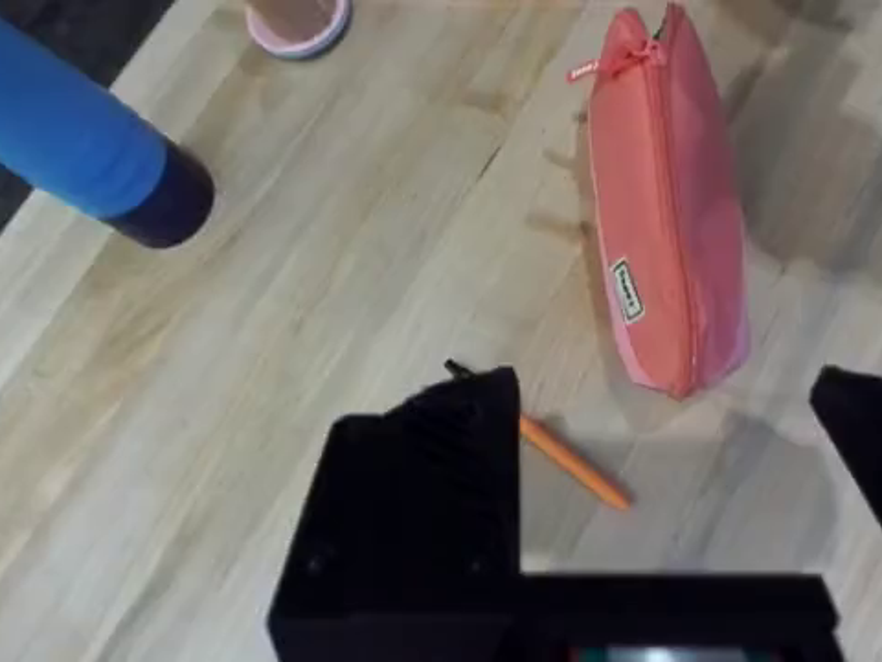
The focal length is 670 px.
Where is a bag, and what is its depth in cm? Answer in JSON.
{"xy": [669, 203], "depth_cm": 35.1}
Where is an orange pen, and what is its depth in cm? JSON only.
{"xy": [574, 458], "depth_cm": 40.9}
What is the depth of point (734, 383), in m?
0.414
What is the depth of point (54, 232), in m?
0.517
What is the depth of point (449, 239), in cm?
46.6
